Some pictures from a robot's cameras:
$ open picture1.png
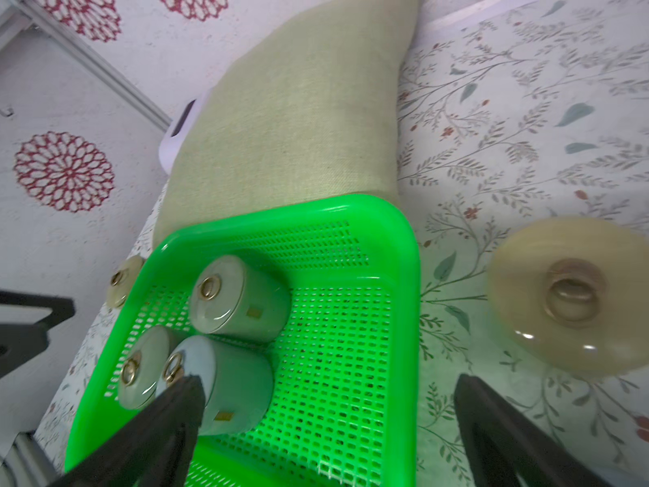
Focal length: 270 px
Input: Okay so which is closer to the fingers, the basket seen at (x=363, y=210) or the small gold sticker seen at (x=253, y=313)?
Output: basket
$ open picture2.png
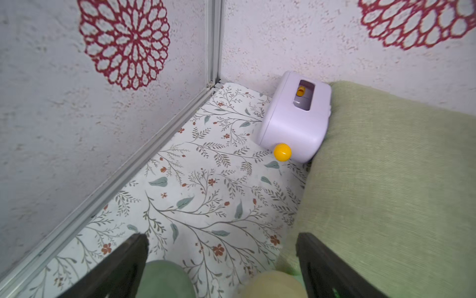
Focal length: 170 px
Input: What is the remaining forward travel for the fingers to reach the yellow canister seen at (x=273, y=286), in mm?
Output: 24
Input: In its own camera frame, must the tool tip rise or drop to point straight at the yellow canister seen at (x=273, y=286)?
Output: down
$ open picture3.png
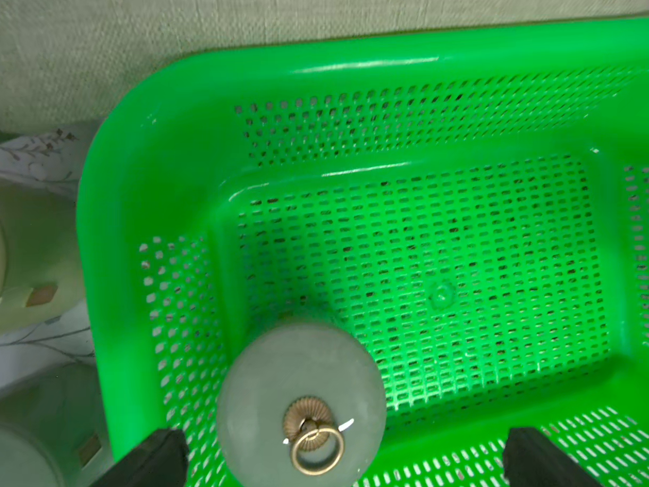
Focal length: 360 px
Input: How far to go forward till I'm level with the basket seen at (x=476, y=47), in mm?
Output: 133
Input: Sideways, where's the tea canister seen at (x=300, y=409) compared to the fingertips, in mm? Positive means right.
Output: -24
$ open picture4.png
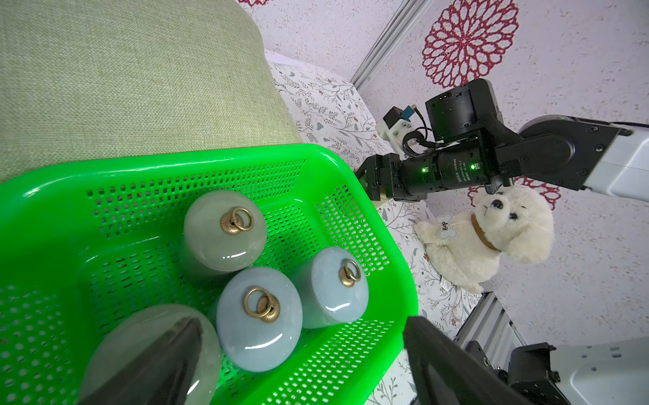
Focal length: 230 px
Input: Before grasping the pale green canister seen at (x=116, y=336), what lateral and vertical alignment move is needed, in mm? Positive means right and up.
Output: [-123, -51]
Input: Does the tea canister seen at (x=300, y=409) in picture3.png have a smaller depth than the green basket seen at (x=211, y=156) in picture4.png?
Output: Yes.
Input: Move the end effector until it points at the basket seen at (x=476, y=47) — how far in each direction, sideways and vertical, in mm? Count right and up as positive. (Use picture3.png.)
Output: [59, 90]
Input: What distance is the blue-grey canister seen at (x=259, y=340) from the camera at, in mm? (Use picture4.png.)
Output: 180
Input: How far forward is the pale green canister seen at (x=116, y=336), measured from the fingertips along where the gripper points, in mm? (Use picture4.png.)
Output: 30
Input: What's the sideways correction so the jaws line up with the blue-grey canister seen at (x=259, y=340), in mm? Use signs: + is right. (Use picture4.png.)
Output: -39
